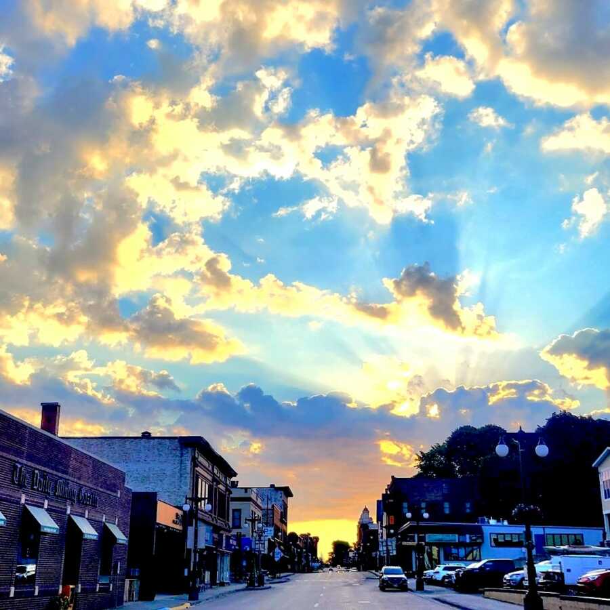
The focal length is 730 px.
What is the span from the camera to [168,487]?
56406mm

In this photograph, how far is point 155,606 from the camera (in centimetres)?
3466

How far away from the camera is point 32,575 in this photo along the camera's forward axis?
2472 cm

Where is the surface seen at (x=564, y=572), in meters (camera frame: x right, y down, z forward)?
(12.33, 12.71, 34.66)

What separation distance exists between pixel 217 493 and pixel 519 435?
46897 millimetres

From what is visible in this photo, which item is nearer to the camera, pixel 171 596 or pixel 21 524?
pixel 21 524

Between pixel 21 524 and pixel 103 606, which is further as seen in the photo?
pixel 103 606

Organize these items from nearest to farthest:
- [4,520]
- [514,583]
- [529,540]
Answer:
[4,520] → [529,540] → [514,583]

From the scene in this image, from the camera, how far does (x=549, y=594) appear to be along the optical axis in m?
28.6

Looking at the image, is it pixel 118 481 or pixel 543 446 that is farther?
pixel 118 481

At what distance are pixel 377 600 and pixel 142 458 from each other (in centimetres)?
2551

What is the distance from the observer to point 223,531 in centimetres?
7238

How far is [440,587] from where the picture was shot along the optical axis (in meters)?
57.8

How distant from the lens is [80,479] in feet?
96.0

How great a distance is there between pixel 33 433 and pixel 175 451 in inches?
1312

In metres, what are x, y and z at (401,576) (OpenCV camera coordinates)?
(6.97, 19.60, 52.62)

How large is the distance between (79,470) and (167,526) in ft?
70.0

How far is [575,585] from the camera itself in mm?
32031

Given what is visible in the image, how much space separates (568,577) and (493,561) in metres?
16.3

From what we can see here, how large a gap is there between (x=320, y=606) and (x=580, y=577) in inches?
465

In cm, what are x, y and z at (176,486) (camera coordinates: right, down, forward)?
(-995, 1409, 5644)

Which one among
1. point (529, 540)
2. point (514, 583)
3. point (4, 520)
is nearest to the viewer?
point (4, 520)

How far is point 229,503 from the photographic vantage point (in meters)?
78.5
